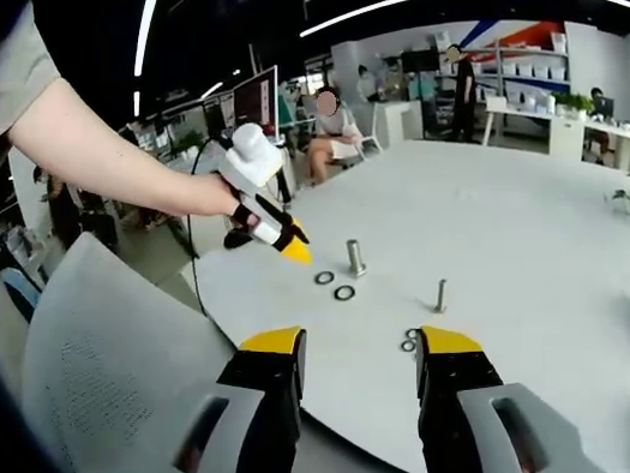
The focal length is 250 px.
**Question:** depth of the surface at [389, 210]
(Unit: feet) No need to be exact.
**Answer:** 2 ft

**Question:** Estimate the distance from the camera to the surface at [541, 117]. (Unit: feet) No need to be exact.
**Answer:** 5 ft

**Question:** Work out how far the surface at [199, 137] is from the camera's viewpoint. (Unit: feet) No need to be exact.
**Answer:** 10 ft

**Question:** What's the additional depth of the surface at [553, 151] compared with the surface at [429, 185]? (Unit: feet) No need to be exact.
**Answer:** 3 ft

